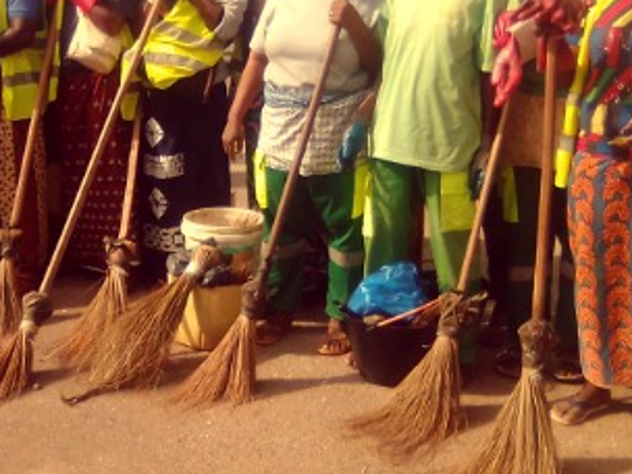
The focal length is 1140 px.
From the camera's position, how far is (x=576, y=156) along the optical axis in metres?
4.37

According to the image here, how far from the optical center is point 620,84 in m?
4.24

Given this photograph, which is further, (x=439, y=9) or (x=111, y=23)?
(x=111, y=23)

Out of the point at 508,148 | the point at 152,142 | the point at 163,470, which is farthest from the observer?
the point at 152,142

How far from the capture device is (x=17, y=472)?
3975 mm

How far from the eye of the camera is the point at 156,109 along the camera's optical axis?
5634 millimetres

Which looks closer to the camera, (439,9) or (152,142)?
(439,9)

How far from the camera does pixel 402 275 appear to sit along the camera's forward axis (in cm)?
486

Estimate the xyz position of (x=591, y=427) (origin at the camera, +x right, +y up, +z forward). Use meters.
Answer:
(1.03, -0.72, 4.64)

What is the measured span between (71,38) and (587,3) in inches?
106

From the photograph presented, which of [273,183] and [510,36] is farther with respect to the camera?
[273,183]

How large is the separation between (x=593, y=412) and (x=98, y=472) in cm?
196

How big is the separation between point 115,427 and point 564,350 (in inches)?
79.3

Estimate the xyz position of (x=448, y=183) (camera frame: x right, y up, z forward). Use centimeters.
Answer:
(53, 22, 479)

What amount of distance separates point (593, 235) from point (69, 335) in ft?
7.44

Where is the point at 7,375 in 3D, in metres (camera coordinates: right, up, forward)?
(-1.27, -0.58, 4.63)

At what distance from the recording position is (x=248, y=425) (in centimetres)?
449

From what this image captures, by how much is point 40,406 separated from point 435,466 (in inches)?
61.0

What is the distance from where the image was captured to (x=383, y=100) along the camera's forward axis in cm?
483

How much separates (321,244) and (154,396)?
1635 mm

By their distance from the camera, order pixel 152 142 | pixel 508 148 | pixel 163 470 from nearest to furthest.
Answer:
pixel 163 470
pixel 508 148
pixel 152 142

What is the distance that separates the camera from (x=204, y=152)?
5.81 meters

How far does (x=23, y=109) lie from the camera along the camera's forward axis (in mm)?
5693
